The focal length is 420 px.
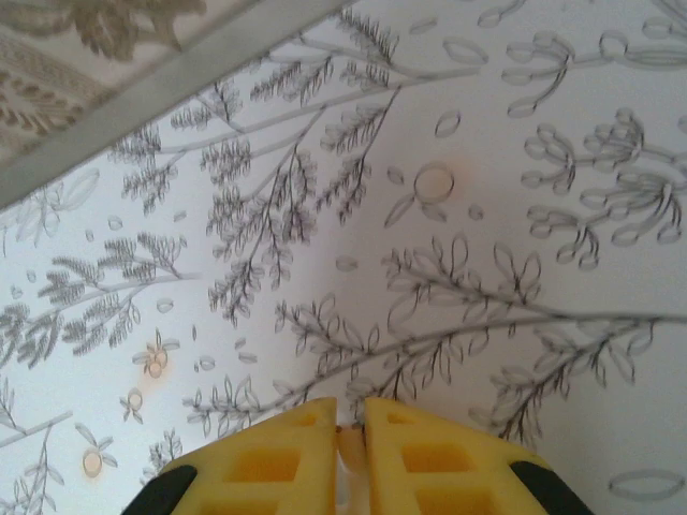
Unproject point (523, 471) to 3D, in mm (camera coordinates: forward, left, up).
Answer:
(60, -26, -31)

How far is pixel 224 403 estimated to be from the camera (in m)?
0.114

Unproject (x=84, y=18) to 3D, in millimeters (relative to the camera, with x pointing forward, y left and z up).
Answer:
(142, 90, 82)

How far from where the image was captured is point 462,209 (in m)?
0.093

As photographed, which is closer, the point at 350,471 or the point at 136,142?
the point at 350,471

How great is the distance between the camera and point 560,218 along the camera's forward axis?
0.084 metres

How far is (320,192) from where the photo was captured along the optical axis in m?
0.108

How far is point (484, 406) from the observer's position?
0.285 ft

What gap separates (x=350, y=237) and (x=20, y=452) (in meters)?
0.147

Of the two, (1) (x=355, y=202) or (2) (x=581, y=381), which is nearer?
(2) (x=581, y=381)

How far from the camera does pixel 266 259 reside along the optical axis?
0.372 ft

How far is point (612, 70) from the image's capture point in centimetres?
8.3

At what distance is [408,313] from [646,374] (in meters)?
0.046

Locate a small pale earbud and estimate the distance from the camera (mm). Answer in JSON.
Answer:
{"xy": [351, 453], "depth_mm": 97}

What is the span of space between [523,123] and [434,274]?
3.7cm

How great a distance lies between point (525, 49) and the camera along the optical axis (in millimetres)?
91

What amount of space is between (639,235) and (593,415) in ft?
0.116

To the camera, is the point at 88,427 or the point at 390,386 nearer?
the point at 390,386

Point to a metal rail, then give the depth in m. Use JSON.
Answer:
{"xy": [129, 118], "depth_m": 0.156}
